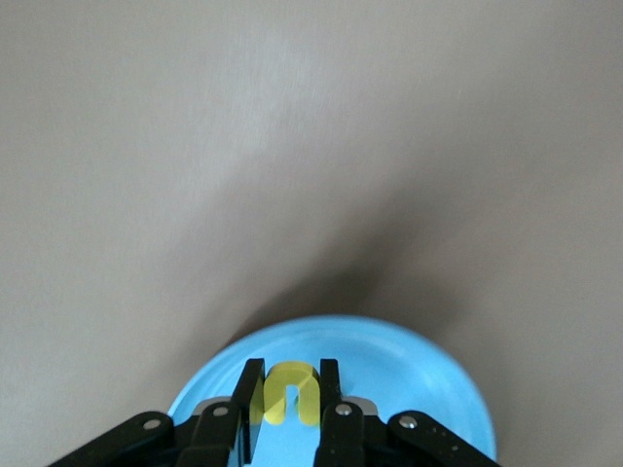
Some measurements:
### Report the depth value at point (496,312).
A) 23 centimetres B) 13 centimetres
A

### How far away from the viewer does point (135,176) sit?
A) 77 centimetres B) 40 centimetres C) 10 centimetres D) 20 centimetres
D

### How far does the camera sit from the blue plate located at (408,360)?
A) 22 centimetres B) 40 centimetres
A

